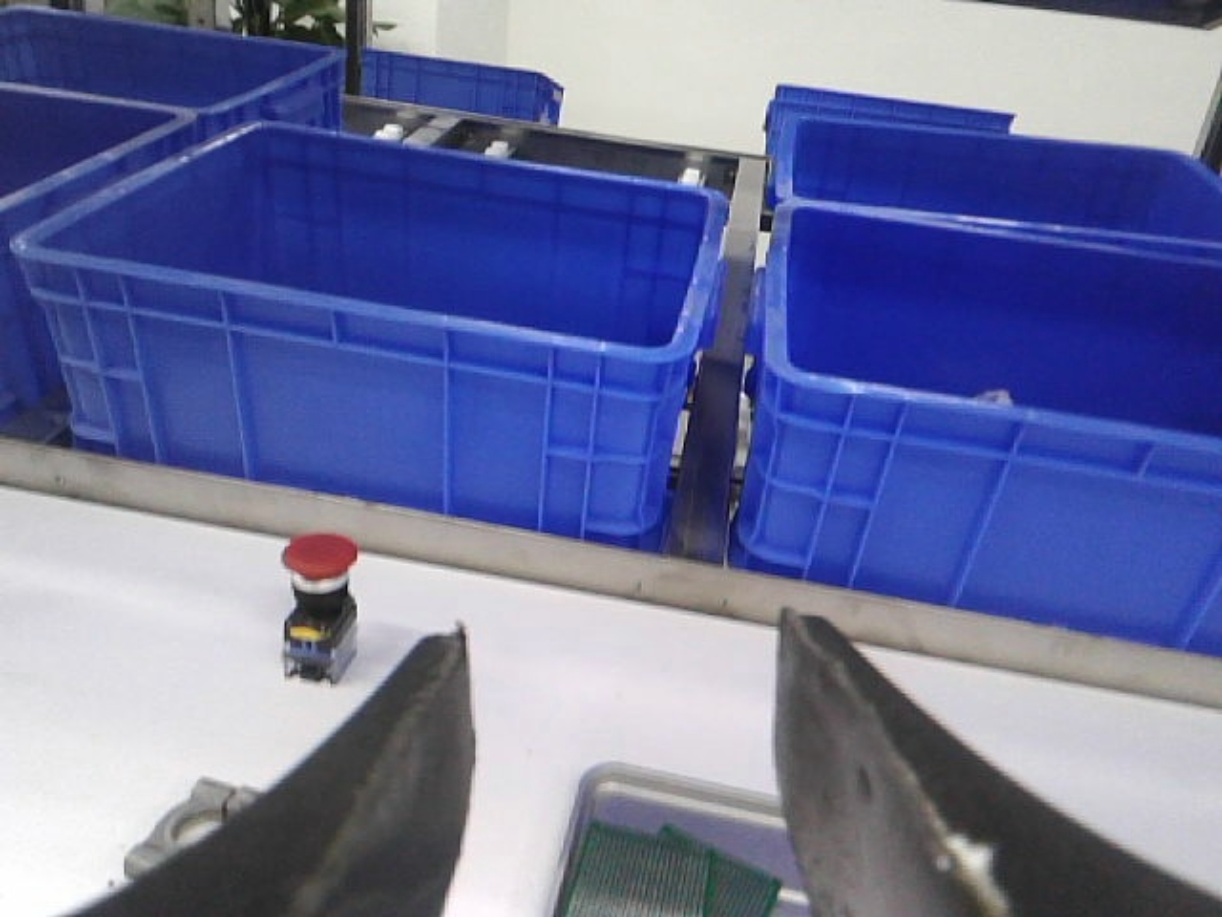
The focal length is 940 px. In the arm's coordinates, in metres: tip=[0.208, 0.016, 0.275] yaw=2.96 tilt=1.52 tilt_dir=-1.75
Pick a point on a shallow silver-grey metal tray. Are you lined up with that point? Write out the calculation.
Shallow silver-grey metal tray: pixel (732, 820)
Where the gripper would land if lowered vertically: below the image
Error right in the image ≈ 0.075 m
Error up in the image ≈ 0.250 m
Image right, in the arm's axes = (cos(yaw), sin(yaw)) = (cos(2.96), sin(2.96)) = (-0.984, 0.181)
Image up, in the arm's axes = (-sin(yaw), cos(yaw)) = (-0.181, -0.984)
Move = error right × image right + error up × image up = 0.075 × (-0.984, 0.181) + 0.250 × (-0.181, -0.984) = (-0.119, -0.232) m
Goal = tip + move = (0.208, 0.016) + (-0.119, -0.232) = (0.089, -0.216) m
Length of the move = √((-0.119)² + (-0.232)²) = 0.261 m
Lined up (within 0.02 m)? 0.261 ≥ 0.02, so no
